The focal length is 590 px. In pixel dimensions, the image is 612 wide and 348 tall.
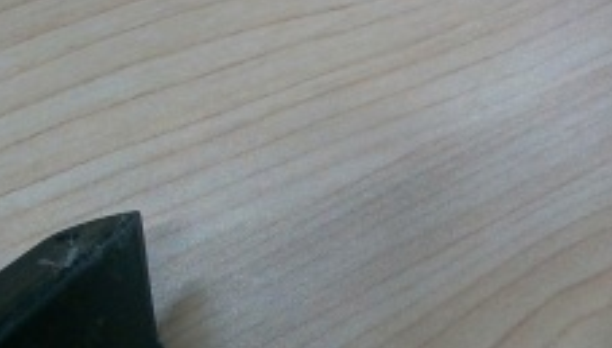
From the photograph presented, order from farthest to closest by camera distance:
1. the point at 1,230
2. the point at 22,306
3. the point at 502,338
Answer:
the point at 1,230
the point at 502,338
the point at 22,306

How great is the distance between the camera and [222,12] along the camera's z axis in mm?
132

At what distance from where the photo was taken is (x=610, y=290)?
0.300ft

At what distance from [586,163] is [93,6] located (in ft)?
0.35

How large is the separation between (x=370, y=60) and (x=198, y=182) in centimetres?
4.2

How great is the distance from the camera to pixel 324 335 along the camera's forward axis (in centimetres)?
9.4

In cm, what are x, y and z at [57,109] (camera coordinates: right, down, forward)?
(-4.8, -1.2, 12.3)

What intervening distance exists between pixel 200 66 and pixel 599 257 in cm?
8.5

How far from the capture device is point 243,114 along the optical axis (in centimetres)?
11.8

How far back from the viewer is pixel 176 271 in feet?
0.34

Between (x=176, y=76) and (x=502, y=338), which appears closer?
(x=502, y=338)

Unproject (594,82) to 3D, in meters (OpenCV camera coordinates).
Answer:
(0.058, -0.019, 0.112)

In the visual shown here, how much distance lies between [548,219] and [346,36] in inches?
2.22

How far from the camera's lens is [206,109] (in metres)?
0.12

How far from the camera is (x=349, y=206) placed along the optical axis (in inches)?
4.14

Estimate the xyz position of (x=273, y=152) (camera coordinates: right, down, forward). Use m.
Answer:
(-0.006, -0.004, 0.113)

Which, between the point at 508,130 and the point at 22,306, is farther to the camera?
the point at 508,130

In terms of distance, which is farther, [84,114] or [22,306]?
[84,114]

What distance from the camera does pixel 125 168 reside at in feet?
0.38

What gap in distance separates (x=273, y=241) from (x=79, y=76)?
55 millimetres

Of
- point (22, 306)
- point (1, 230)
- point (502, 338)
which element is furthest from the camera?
point (1, 230)

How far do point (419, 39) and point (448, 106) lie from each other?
0.02 metres

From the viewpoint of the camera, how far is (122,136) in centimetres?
11.8
